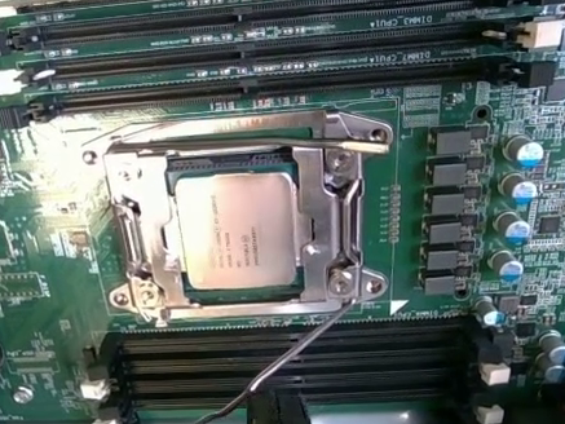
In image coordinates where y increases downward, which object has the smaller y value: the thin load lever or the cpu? the cpu
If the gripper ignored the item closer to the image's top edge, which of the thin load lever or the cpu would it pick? the thin load lever
